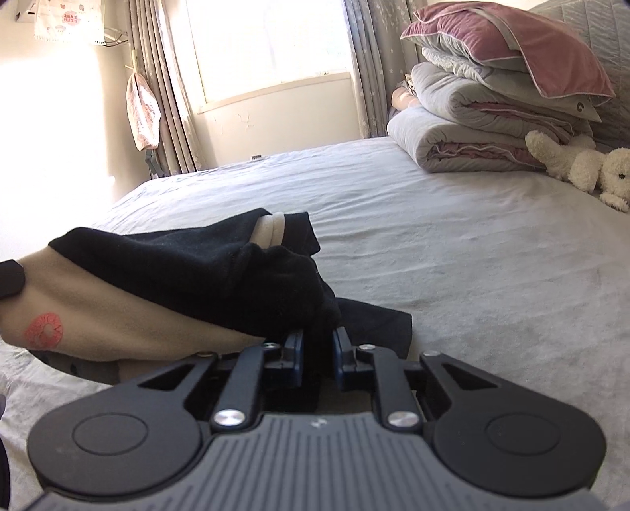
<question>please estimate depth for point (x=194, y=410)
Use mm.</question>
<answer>63 mm</answer>
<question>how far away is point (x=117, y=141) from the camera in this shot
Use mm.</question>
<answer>1950 mm</answer>
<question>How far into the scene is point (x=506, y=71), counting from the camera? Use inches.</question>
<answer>19.0 in</answer>
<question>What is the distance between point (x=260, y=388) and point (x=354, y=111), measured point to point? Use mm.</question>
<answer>2512 mm</answer>
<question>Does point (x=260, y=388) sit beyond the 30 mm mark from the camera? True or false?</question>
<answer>true</answer>
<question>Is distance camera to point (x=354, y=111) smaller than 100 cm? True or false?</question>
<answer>false</answer>
